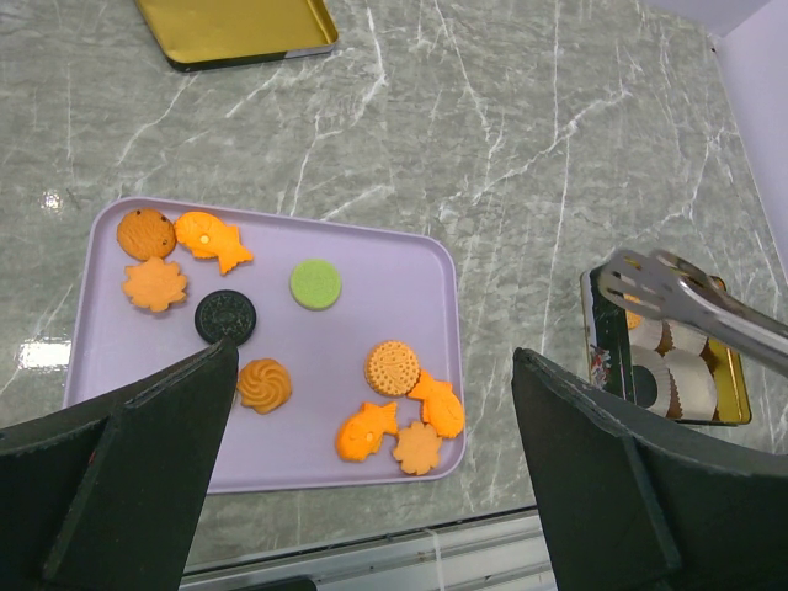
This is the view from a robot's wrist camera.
In the camera's view, which way, left or right, should the green cookie be pushed to move it toward the gripper?
right
Gripper's trailing side when heading for the green cookie, camera view: left or right?
right
